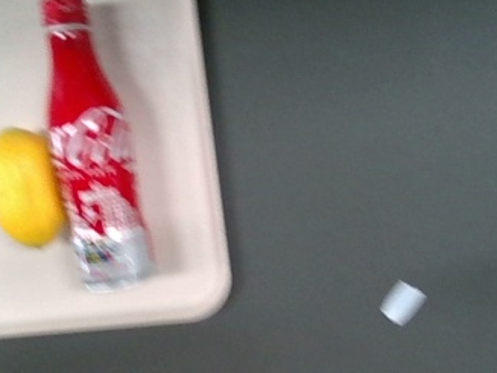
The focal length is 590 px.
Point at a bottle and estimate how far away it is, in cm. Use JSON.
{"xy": [88, 130], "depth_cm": 36.4}
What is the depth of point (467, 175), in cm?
41.1
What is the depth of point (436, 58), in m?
0.39
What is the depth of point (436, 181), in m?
0.41
